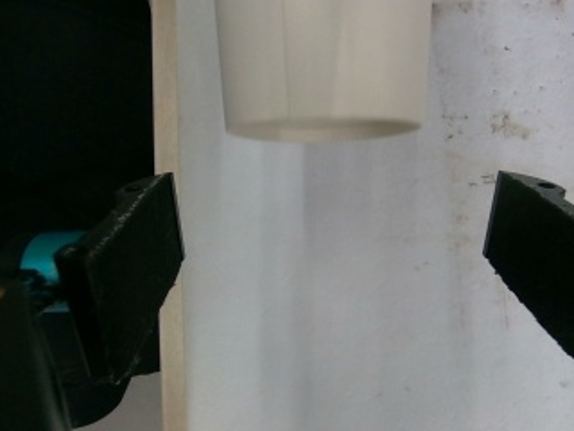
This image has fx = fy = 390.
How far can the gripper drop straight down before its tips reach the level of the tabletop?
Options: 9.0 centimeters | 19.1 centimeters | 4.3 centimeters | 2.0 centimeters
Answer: 9.0 centimeters
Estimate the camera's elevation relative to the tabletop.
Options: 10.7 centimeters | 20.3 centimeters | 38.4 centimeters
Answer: 20.3 centimeters
